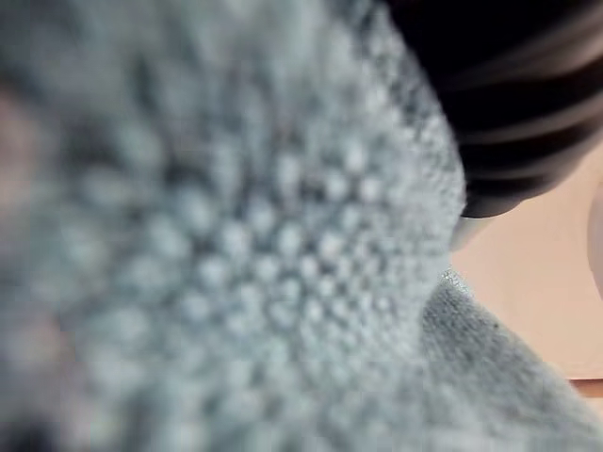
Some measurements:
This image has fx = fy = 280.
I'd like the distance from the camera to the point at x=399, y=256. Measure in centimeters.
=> Maybe 7.5 cm.
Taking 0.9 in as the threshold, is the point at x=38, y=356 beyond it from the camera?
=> Yes
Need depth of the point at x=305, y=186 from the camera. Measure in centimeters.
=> 6.0 cm or so.
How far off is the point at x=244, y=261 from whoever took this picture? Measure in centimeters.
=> 5.6 cm.
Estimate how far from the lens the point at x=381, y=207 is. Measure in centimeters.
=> 6.8 cm.
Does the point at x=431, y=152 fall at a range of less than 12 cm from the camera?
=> Yes
